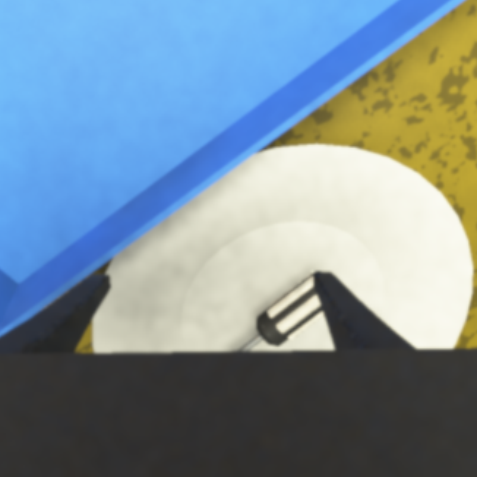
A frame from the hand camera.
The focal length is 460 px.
The tray seen at x=133, y=10 lies at roughly 16.3 cm from the camera.
In the wrist camera view, aligning the jaws with the tray seen at x=133, y=10 takes a move of 2.8 cm to the left and 8.7 cm up.
Measured sideways from the fingers, the position of the plate seen at x=284, y=240 is 3.0 cm to the right.
The screwdriver seen at x=287, y=315 is at a depth of 21.3 cm.
The gap from the gripper tips to pixel x=182, y=221 is around 4.5 cm.
The screwdriver seen at x=287, y=315 is positioned to the gripper's right.
